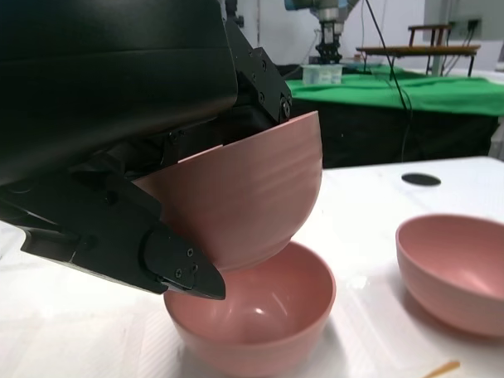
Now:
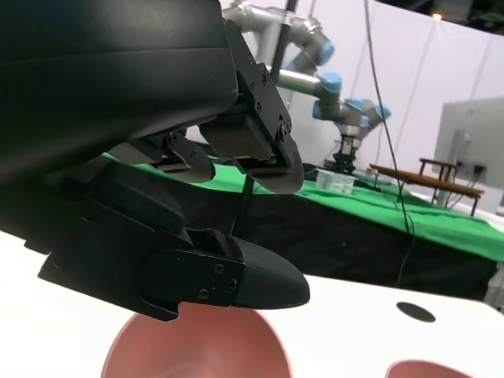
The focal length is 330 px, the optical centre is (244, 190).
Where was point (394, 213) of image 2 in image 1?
[388, 92]
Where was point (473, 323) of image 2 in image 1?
[478, 177]
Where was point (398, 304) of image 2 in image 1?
[403, 177]
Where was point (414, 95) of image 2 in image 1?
out of view
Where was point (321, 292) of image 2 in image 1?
[326, 183]
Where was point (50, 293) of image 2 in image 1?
hidden
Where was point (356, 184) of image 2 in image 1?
[344, 72]
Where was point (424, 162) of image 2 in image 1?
[413, 30]
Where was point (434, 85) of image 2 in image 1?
out of view
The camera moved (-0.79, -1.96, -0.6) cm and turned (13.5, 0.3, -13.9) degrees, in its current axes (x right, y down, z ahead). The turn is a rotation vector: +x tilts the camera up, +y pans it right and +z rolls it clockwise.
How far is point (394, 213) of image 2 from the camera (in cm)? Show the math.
In image 1: (388, 92)
Lens distortion: small
Without the rotation = (388, 92) rotated by (-13.5, -0.3, 13.9) degrees = (391, 207)
Disparity in y = 207 − 213 = -6 px, too small to triangulate
Depth ≈ 88.0 cm
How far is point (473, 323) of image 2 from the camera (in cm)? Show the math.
In image 1: (478, 177)
Lens distortion: small
Without the rotation = (478, 177) rotated by (-13.5, -0.3, 13.9) degrees = (471, 314)
Disparity in y = 314 − 323 = -9 px, too small to triangulate
Depth ≈ 52.5 cm
